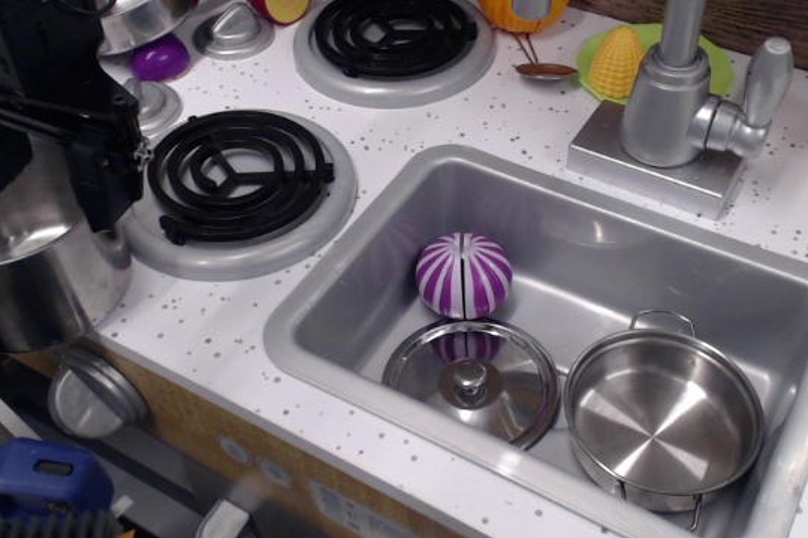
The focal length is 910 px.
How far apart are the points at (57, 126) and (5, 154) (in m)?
0.054
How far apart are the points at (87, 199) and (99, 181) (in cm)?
1.7
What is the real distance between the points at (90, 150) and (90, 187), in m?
0.021
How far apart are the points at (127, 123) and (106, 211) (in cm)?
4.6
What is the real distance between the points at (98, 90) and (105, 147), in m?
0.021
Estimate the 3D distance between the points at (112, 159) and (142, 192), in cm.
3.7
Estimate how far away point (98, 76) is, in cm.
34.0
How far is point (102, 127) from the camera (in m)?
0.337
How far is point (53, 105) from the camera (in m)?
0.330
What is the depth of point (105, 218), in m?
0.365
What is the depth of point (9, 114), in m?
0.354
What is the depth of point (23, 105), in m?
0.354
